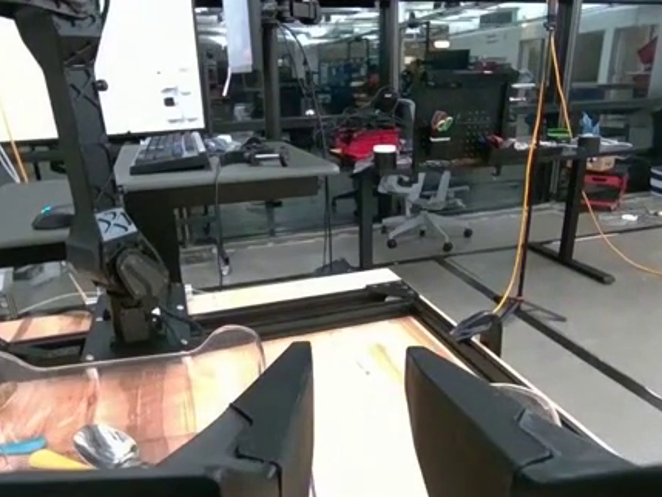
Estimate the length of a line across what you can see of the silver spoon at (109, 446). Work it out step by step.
Real size ≈ 5.8 cm
Endpoints: (74, 446), (138, 446)
Size in pixels = 138 - 74 = 64 px
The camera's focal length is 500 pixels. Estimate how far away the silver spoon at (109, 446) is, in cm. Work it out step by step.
Depth = focal length × real size / size in pixels = 500 × 5.8 / 64 = 45.3 cm
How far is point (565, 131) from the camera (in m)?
2.814
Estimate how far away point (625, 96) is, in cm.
440.0
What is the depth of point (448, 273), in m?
3.060
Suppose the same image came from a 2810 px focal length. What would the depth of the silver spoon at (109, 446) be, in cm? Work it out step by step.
Depth = focal length × real size / size in pixels = 2810 × 5.8 / 64 = 254.7 cm
